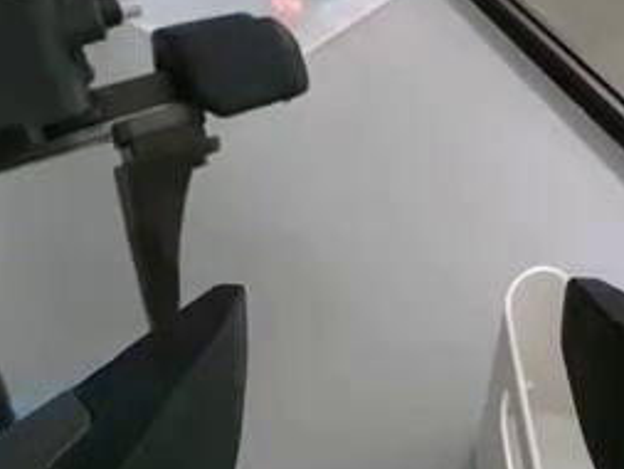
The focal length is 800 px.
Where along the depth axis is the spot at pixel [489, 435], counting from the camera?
277 millimetres

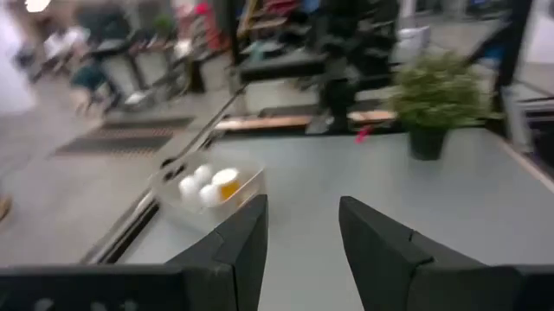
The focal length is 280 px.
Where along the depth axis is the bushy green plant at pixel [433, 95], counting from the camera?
483 millimetres

